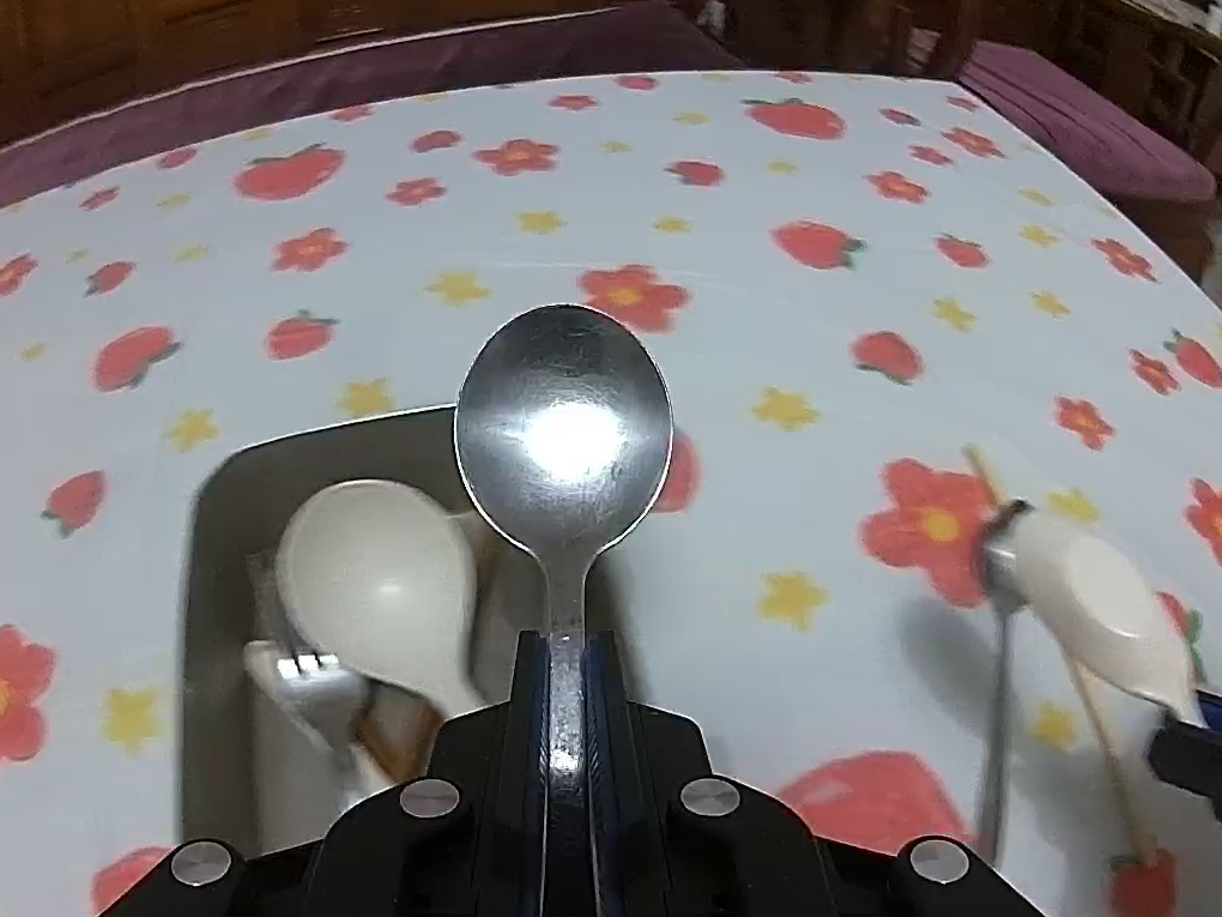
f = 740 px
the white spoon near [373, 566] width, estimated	5.8 cm.
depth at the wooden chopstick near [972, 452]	29.3 cm.
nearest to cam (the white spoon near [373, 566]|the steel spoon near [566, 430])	The steel spoon.
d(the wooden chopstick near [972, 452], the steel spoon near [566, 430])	23.5 cm.
